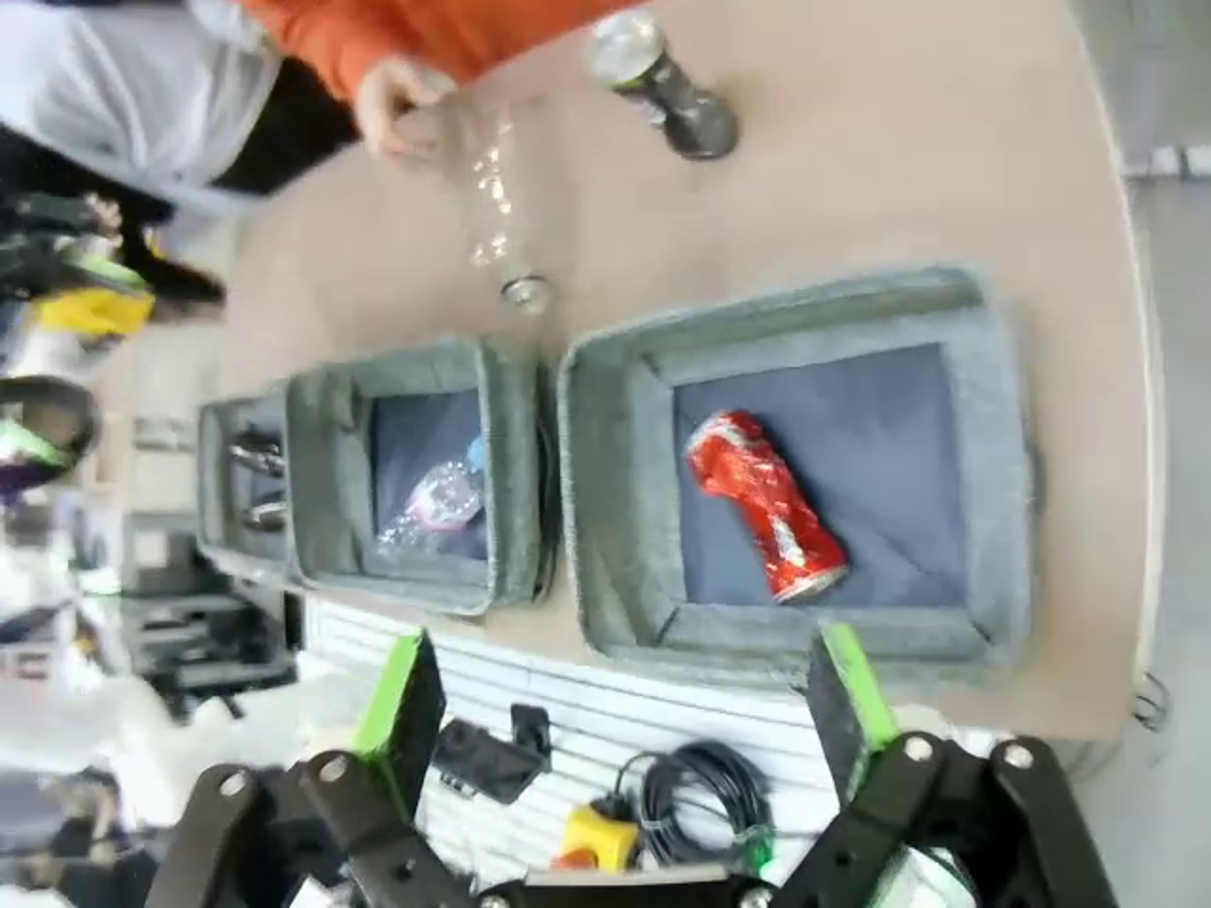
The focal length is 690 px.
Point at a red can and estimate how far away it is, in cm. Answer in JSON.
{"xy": [767, 506], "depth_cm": 42.0}
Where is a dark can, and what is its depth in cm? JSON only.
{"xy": [663, 78], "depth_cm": 39.4}
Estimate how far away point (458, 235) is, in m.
0.65
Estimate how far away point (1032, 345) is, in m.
0.36
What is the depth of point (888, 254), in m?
0.41
